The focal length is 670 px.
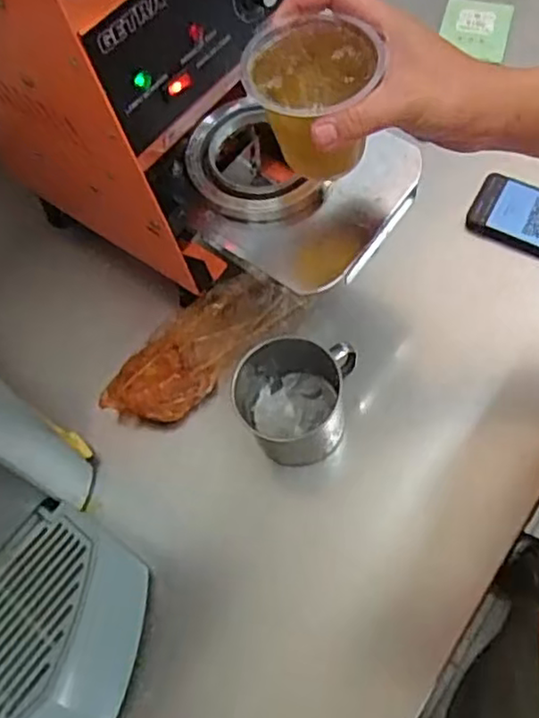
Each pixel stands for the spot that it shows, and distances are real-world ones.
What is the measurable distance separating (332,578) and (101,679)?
37.0 centimetres

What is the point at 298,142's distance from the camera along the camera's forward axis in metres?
0.427

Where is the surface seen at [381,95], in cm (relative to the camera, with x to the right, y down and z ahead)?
(6.8, -16.0, 38.7)

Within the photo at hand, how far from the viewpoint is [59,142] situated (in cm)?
56.2

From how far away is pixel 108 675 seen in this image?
584 mm

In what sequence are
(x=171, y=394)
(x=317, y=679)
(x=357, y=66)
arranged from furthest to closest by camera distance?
(x=317, y=679) > (x=171, y=394) > (x=357, y=66)

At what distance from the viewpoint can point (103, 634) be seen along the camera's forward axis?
1.943 ft

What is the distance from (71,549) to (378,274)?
41.4 centimetres

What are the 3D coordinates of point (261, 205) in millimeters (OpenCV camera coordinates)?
(-6, -128, 549)

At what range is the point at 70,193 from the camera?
0.662m

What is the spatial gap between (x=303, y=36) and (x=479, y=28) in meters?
0.521

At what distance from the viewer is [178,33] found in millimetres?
567

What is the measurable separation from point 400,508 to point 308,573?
13.8 cm

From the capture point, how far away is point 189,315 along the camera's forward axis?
696 mm

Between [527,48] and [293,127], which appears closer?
[293,127]

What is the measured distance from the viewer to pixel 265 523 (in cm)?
87.2

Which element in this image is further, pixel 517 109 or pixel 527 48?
pixel 527 48

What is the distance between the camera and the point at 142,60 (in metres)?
0.585

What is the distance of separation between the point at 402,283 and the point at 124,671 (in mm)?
461

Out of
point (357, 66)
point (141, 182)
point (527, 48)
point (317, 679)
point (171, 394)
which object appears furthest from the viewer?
point (527, 48)

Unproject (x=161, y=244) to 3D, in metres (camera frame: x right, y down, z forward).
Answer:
(-0.096, -0.105, 0.612)

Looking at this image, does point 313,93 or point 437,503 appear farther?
point 437,503

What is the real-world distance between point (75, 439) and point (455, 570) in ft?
1.684
